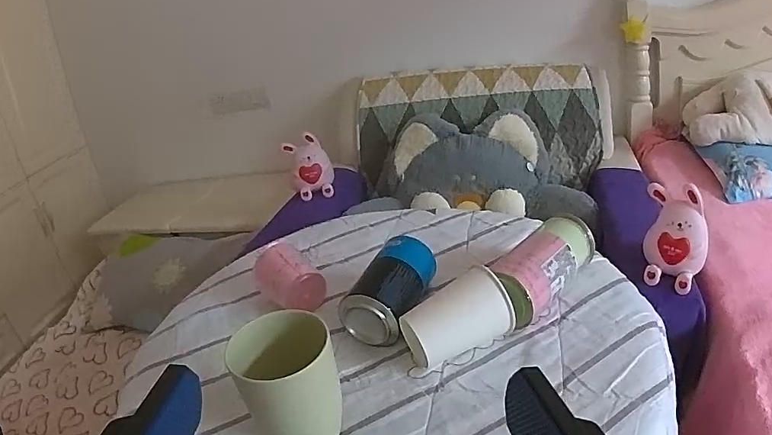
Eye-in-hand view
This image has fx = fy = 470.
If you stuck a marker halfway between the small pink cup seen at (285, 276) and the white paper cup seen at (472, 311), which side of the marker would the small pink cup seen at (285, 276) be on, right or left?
left
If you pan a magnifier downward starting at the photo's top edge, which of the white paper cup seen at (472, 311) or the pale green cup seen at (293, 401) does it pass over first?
the white paper cup
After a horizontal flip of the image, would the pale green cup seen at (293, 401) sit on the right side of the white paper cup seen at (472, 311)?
yes
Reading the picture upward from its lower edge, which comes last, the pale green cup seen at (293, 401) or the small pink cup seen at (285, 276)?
the small pink cup
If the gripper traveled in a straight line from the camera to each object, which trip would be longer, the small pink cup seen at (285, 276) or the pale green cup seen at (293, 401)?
the small pink cup
